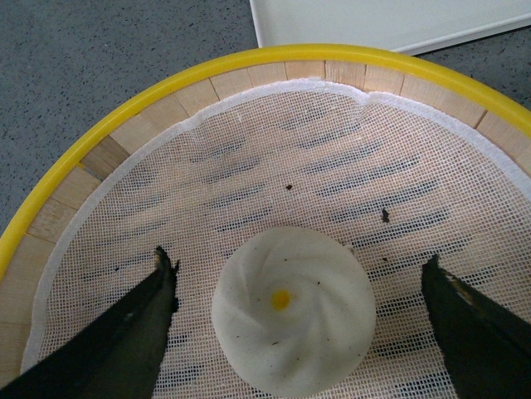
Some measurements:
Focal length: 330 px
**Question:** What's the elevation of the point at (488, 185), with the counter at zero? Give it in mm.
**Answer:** approximately 38mm

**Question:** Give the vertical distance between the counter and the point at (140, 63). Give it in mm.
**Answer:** approximately 0mm

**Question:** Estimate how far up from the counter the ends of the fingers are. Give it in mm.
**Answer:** approximately 63mm

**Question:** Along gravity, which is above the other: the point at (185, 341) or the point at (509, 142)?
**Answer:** the point at (509, 142)

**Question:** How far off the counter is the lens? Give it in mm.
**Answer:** approximately 165mm

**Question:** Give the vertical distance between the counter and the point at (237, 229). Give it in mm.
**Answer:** approximately 28mm

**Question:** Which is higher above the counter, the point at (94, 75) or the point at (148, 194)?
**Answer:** the point at (148, 194)

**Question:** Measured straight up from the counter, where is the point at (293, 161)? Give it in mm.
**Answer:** approximately 29mm

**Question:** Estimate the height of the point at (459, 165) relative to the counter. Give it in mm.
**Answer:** approximately 37mm

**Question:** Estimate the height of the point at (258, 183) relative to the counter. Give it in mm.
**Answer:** approximately 28mm

